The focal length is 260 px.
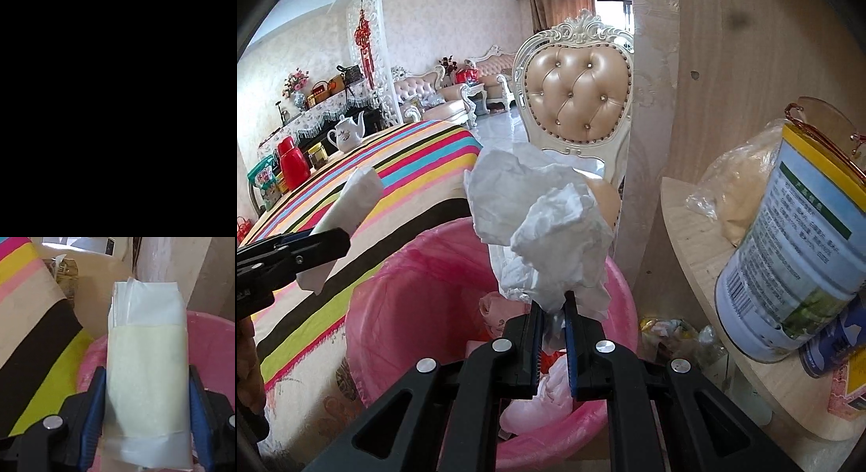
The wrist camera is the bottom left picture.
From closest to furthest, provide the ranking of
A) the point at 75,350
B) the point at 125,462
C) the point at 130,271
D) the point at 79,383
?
1. the point at 125,462
2. the point at 79,383
3. the point at 75,350
4. the point at 130,271

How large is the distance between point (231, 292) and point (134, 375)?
0.39 metres

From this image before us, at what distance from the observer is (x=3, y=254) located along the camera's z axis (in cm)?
35.0

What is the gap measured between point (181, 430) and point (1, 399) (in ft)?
0.56

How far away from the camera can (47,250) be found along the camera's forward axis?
831 mm

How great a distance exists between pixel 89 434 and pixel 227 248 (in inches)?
15.55

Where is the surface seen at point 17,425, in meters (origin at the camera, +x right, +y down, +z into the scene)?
(-0.084, 0.061, 0.199)

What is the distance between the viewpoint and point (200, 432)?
83mm

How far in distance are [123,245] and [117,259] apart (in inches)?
2.53

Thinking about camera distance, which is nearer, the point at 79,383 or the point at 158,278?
the point at 79,383

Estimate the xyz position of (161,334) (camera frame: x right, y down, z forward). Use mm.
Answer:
(20, -9, 113)

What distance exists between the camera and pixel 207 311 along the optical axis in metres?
0.47

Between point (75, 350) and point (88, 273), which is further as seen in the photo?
point (88, 273)

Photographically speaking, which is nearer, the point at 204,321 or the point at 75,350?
the point at 75,350

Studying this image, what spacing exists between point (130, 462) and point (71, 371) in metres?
0.16

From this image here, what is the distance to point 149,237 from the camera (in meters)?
1.03

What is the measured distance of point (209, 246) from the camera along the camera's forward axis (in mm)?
375

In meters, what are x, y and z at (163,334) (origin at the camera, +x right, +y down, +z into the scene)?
(0.021, -0.009, 0.113)

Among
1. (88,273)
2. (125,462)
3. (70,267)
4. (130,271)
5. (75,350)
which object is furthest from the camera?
(130,271)

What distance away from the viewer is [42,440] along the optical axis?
73 mm

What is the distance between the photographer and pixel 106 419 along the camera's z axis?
104 millimetres

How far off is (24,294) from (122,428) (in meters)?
0.25

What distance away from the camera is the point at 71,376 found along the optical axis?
0.24 m
